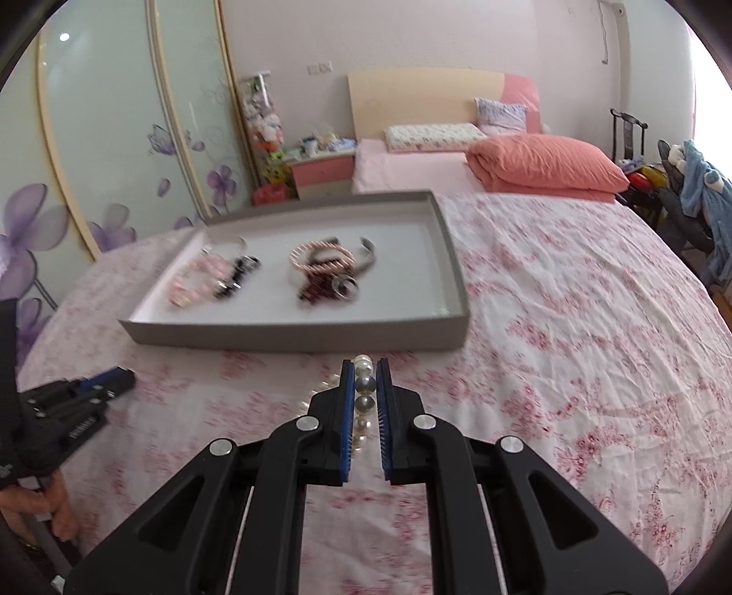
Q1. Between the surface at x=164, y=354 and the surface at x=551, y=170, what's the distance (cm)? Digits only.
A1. 123.3

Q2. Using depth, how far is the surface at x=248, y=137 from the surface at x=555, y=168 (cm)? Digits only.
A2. 211.7

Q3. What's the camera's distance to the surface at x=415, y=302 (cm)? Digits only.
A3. 22.6

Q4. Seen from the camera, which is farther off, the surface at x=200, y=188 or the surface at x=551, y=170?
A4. surface at x=200, y=188

